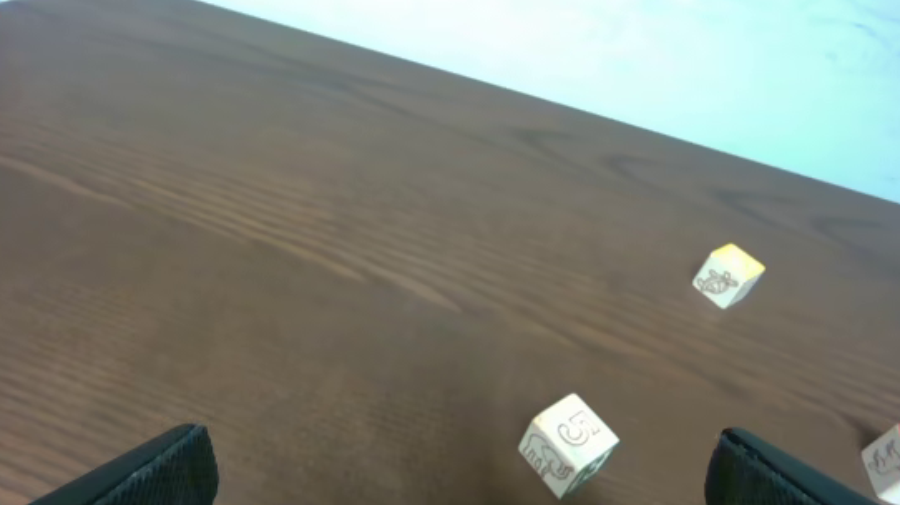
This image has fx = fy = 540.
whats the distance to the cube located at (x=570, y=441) from the gripper fingers
In centimetres, please.
=> The fingertips are 15.9 cm from the cube located at (x=570, y=441).
